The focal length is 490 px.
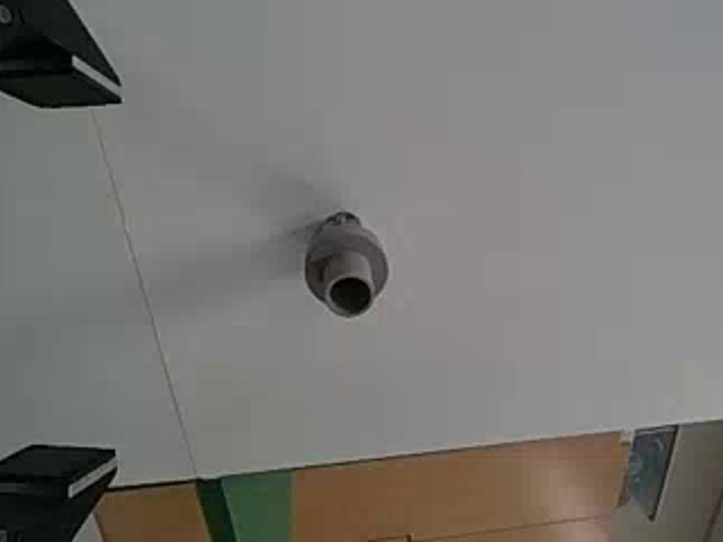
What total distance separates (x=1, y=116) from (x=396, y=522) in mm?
1430

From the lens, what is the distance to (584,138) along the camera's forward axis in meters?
0.443

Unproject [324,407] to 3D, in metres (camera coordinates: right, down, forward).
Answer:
(-0.042, 0.154, 0.549)

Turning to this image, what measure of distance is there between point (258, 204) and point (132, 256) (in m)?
0.131

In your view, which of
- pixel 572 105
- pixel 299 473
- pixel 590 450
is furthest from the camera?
pixel 590 450

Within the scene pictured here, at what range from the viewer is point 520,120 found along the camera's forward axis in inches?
16.96

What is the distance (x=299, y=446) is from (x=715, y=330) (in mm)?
491

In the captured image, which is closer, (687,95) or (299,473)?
(687,95)

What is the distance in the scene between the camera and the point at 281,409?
0.544 meters

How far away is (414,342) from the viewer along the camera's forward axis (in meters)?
0.522

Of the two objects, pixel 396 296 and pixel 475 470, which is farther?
pixel 475 470

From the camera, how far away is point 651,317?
0.537 m

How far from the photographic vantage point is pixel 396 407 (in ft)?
1.833

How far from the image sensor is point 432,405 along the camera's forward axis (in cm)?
56.2

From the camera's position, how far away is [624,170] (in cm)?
46.0

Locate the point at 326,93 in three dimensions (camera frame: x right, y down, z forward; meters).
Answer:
(-0.029, -0.147, 0.405)

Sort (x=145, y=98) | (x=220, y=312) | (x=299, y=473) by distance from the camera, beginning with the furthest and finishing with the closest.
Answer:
(x=299, y=473), (x=220, y=312), (x=145, y=98)

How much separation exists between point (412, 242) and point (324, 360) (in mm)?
159

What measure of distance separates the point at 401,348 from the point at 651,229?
278 mm

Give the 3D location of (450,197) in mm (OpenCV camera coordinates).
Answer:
(83, -68, 456)

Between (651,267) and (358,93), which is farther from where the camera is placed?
(651,267)

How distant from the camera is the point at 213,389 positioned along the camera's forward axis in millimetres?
523

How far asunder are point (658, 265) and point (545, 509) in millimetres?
1257
